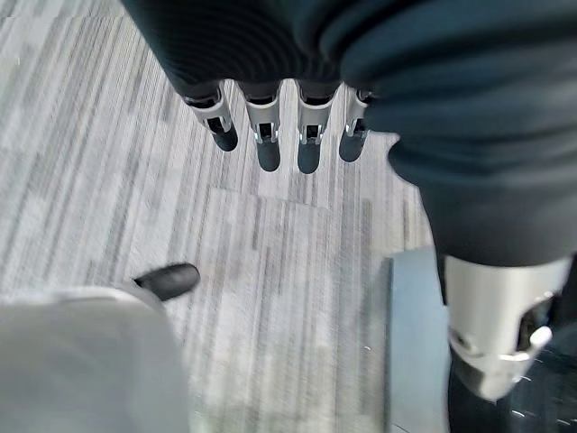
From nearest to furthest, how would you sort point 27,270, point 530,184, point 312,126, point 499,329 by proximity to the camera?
point 530,184, point 499,329, point 312,126, point 27,270

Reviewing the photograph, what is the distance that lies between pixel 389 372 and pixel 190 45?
27.76 inches

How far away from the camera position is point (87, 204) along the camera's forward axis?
1.861 ft

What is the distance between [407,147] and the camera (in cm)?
6.9

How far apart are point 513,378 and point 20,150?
79.1cm

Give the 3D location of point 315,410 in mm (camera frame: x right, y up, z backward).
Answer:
(46, -386, -615)

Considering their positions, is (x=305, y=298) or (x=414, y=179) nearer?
(x=414, y=179)

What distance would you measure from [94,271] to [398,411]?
66.8 cm

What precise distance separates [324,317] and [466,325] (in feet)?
1.99

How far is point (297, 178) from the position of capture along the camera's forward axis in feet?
2.35

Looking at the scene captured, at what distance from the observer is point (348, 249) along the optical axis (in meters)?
0.72

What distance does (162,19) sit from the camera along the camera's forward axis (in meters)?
0.06

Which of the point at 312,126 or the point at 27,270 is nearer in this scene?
the point at 312,126

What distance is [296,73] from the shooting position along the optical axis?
78mm

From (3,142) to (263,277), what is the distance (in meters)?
0.58

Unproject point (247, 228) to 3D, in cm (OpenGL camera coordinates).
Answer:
(-10.9, 1.1, -65.0)

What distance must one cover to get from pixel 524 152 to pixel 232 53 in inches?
2.62

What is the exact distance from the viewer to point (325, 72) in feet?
0.25

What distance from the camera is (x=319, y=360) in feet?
2.10

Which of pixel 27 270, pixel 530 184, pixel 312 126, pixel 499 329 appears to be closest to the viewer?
pixel 530 184

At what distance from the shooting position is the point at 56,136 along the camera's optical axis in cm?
57.5

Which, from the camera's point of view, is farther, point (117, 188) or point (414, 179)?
point (117, 188)

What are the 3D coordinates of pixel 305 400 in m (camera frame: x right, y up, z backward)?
(0.023, -0.362, -0.612)
